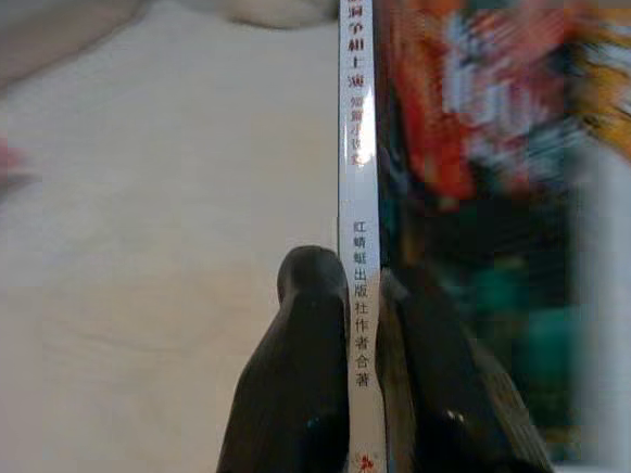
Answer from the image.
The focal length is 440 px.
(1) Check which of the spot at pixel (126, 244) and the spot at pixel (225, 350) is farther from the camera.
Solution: The spot at pixel (126, 244).
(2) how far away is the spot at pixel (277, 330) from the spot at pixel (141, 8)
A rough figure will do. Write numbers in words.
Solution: Forty-six inches.
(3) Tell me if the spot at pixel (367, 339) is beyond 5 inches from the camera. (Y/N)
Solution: N.
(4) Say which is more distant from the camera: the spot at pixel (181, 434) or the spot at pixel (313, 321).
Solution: The spot at pixel (181, 434).
